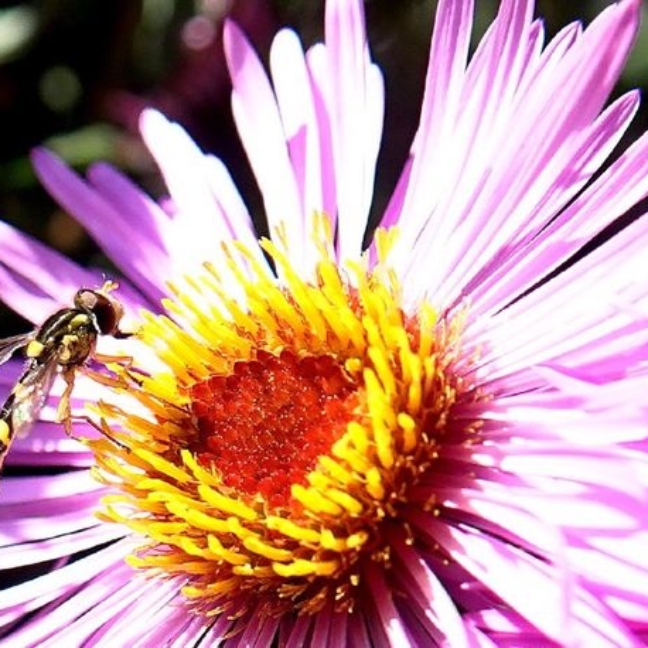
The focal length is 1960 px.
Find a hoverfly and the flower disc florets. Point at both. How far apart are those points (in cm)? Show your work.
Hoverfly: at (36, 381), depth: about 6.8 cm
Flower disc florets: at (278, 430), depth: about 6.7 cm
Difference in the image plane: about 0.9 cm
Depth difference = 6.8 - 6.7 = 0.1 cm
Distance = sqrt(difference in the image plane^2 + depth difference^2) = sqrt(0.9^2 + 0.1^2) = 0.9 cm
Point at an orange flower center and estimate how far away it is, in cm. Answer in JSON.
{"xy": [272, 420], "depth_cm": 6.8}
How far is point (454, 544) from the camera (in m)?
0.061
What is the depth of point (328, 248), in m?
0.069
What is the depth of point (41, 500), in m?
0.071
